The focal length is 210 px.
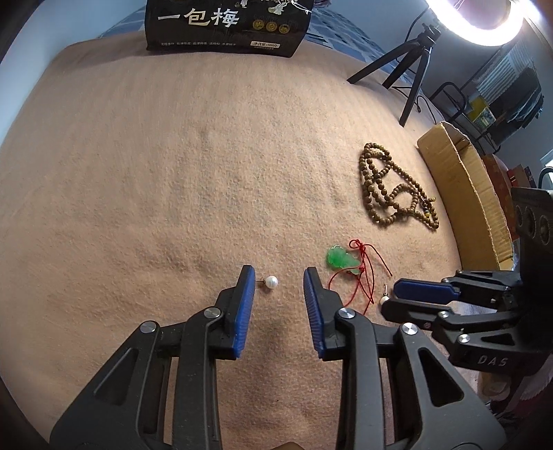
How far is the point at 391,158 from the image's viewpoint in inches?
8.68

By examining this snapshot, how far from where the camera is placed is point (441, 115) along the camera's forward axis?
47.1cm

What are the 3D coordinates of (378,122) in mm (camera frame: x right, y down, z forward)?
(150, -143, 268)

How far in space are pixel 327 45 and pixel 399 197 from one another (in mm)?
453

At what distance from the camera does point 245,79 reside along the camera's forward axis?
215 millimetres

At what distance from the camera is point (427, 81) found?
4.455ft

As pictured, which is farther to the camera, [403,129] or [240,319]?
[403,129]

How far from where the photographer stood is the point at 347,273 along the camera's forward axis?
158 millimetres

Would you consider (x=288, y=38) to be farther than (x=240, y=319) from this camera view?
Yes

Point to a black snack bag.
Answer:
[225, 24]

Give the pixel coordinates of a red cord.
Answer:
(363, 277)

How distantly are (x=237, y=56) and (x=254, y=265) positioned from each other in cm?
28.2

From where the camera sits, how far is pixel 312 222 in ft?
0.544

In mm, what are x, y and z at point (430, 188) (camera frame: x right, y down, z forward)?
(219, -43, 246)

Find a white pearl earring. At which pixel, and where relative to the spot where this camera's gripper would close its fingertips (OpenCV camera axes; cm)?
(271,282), offset (-0.3, 0.7, 0.5)

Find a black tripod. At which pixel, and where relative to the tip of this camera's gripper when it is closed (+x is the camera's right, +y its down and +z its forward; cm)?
(419, 77), offset (23.9, -27.2, 10.9)

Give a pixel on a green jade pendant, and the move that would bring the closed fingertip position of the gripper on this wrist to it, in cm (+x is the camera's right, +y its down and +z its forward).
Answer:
[339, 258], offset (4.8, -0.4, 2.8)

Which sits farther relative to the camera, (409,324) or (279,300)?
(279,300)

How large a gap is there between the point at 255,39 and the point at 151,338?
348 millimetres

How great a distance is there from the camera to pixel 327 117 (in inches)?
8.97

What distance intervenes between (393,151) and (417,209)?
8.6 cm

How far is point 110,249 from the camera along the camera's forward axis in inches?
4.38
